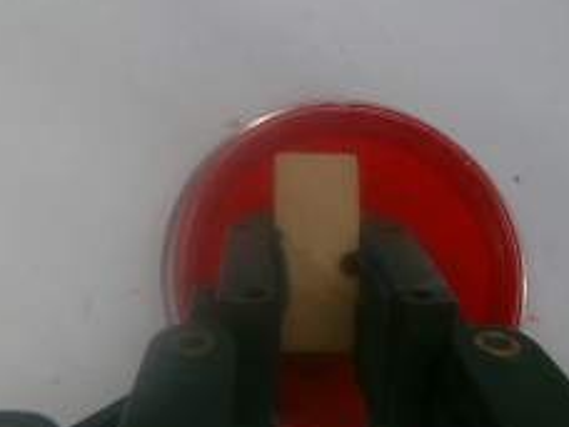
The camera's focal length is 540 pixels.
Prompt: Would you say the round red ink dish near (x=440, y=183) is behind point (x=343, y=380), depth-wise, from the camera's view?
Response: yes

Prompt: depth check: the small tan wooden block near (x=315, y=211) beyond point (x=487, y=365)?
Response: yes

Prompt: How far away does point (x=180, y=126) sit from the point where this was shot? [inches] Digits only.
Response: 5.5

